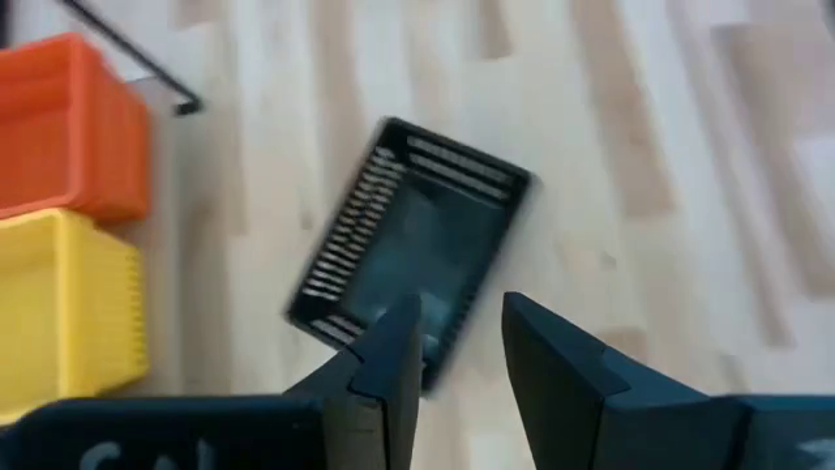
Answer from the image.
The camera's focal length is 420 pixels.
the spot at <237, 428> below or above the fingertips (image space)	below
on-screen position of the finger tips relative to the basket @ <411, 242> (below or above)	below
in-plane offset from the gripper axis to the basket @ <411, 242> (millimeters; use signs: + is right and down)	(-19, 59)
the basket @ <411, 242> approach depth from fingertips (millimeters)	213
